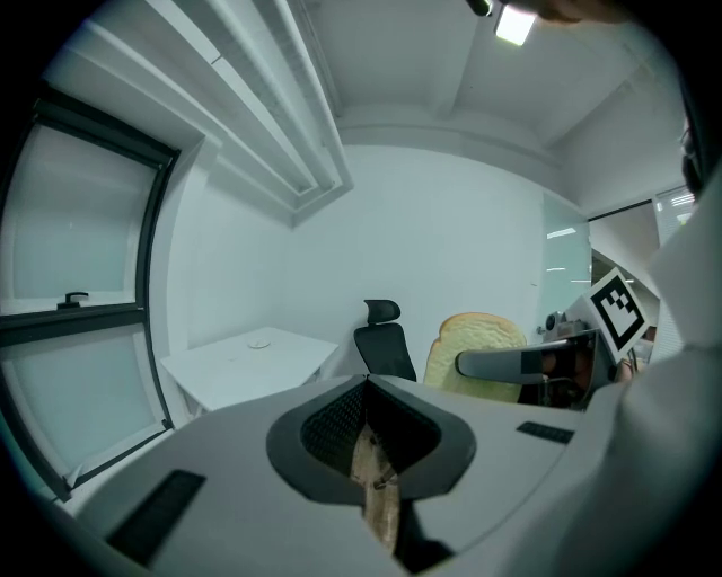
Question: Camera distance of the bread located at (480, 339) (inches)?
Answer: ~5.5 in.

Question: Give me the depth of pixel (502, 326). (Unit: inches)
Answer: ~5.3 in.

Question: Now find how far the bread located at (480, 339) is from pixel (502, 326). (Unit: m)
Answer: ~0.027 m.

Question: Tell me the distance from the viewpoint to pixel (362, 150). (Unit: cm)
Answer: ~132.7 cm.

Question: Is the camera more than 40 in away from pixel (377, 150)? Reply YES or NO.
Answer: YES.

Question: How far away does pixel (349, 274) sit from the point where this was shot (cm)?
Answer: ~137.5 cm.

